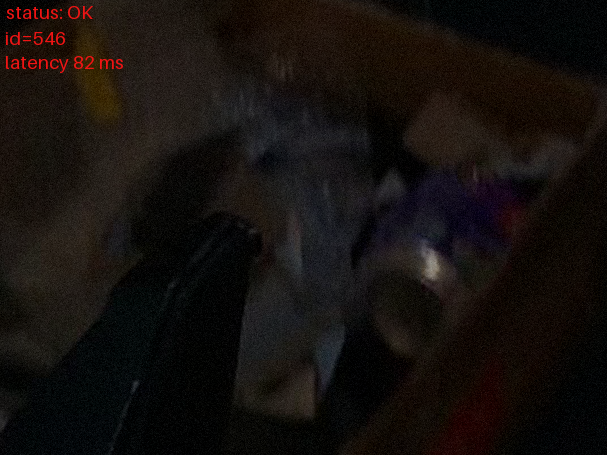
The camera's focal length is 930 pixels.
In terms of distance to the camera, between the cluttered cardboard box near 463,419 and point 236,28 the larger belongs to point 236,28.
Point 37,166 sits 516 mm from the camera.
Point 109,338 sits 87 mm from the camera.
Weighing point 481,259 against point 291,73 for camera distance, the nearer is point 481,259.
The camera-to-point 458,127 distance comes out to 474 mm.
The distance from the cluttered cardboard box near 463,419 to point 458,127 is 150 mm.
